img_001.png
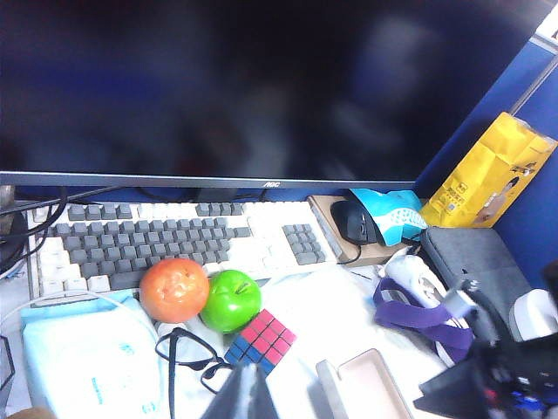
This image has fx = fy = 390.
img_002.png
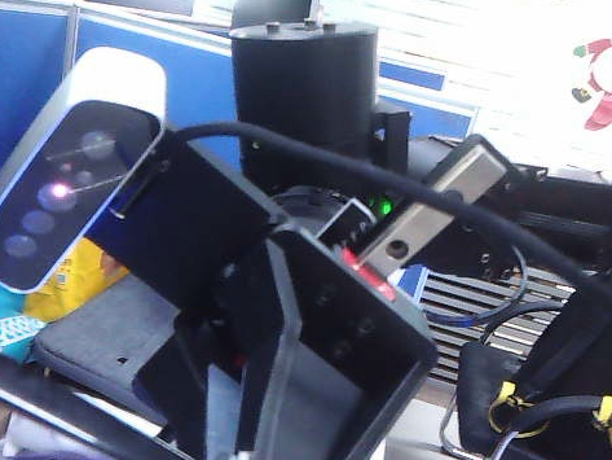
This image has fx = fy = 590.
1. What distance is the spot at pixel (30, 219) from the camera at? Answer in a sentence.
In this image, the depth of the spot at pixel (30, 219) is roughly 6.2 inches.
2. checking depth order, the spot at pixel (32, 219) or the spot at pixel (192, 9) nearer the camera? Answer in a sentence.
For the spot at pixel (32, 219) versus the spot at pixel (192, 9), closer to the camera is the spot at pixel (32, 219).
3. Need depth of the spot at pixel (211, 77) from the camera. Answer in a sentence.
In this image, the depth of the spot at pixel (211, 77) is roughly 33.2 inches.
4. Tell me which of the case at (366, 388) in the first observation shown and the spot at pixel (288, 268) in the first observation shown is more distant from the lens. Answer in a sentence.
Of the pair the case at (366, 388) in the first observation shown and the spot at pixel (288, 268) in the first observation shown, the one farther out is the spot at pixel (288, 268) in the first observation shown.
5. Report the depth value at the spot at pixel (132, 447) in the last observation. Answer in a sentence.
Measured from the camera, the spot at pixel (132, 447) in the last observation is 4.1 inches away.
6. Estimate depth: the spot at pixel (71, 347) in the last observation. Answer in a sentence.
The spot at pixel (71, 347) in the last observation appears at a camera distance of 26.4 inches.
